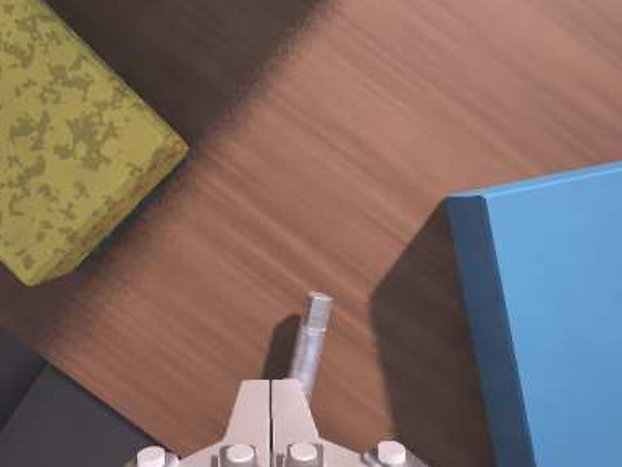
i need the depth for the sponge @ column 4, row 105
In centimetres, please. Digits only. 11.4
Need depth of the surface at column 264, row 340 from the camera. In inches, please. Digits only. 6.1
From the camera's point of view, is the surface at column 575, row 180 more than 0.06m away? Yes
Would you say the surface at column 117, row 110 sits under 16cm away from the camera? Yes
